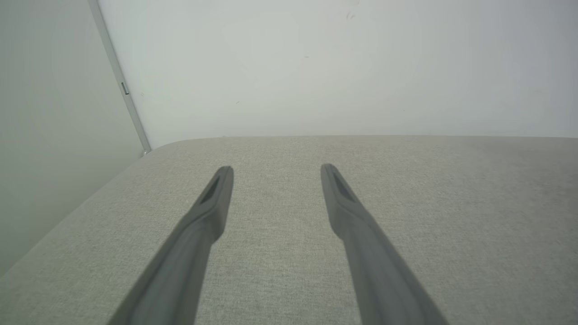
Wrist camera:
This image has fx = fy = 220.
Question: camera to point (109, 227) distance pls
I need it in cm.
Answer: 28.3 cm

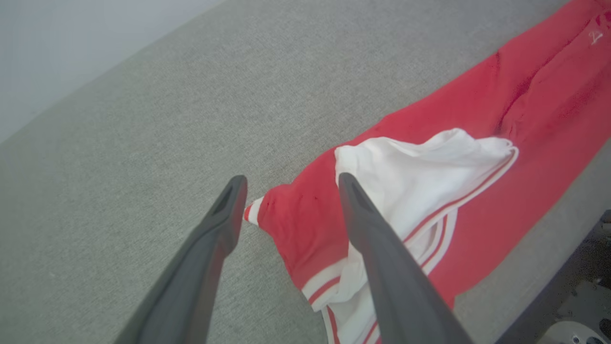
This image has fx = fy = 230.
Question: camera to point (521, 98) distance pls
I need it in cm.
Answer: 20.0 cm

